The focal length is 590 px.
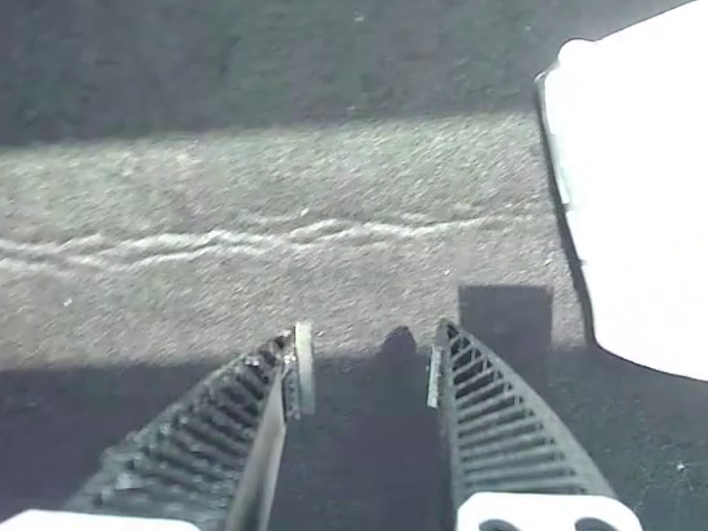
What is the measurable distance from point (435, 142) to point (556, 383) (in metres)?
0.109

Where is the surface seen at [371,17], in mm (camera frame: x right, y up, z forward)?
(6, 83, 197)

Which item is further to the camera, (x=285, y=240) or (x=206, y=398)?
(x=285, y=240)

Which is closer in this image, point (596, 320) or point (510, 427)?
point (510, 427)

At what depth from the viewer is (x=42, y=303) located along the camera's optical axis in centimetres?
22.1

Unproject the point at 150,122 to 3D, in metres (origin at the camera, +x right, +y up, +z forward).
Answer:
(-0.070, 0.049, 0.205)

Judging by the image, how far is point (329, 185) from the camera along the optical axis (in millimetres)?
212

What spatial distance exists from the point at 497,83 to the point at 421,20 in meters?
0.034

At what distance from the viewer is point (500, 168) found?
0.698 feet

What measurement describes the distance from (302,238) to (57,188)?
0.286 feet

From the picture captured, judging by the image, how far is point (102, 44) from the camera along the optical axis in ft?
0.651

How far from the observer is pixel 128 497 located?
0.083 metres

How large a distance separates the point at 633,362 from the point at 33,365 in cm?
23.3

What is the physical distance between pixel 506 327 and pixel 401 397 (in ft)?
0.165

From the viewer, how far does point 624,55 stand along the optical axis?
0.647 ft

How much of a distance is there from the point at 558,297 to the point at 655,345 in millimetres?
42

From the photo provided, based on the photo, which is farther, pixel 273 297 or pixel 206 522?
pixel 273 297

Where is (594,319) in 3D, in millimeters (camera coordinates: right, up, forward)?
(92, -21, 228)

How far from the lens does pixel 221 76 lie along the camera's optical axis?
0.201 metres

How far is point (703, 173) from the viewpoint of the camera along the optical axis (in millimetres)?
208

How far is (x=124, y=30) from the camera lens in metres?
0.197
